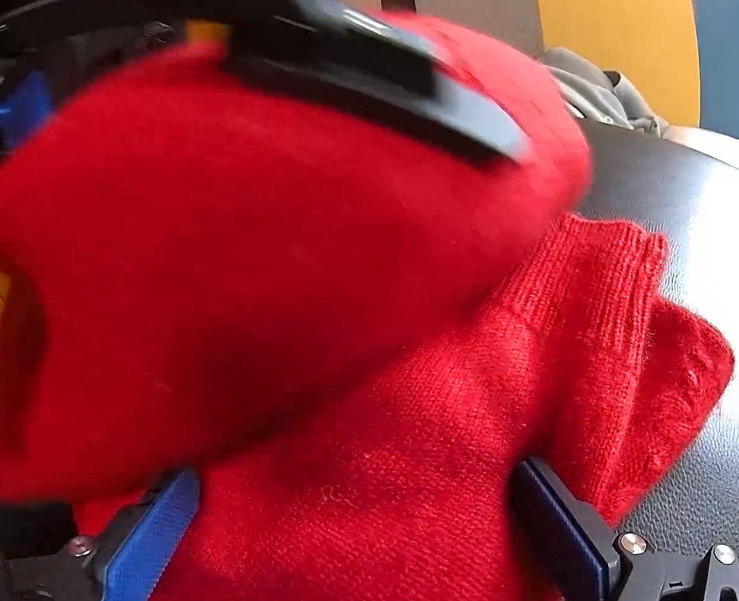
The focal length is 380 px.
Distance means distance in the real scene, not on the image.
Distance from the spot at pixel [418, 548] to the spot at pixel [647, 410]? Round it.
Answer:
9 cm
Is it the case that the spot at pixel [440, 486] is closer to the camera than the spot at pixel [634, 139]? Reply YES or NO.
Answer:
YES
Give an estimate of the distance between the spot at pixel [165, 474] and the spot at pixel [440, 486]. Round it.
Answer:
8 cm
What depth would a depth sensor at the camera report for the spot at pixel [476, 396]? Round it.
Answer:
10 cm
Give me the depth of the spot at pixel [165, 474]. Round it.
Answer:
9 cm
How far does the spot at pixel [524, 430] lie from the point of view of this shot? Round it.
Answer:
10 cm
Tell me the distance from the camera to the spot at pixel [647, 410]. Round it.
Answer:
10 cm
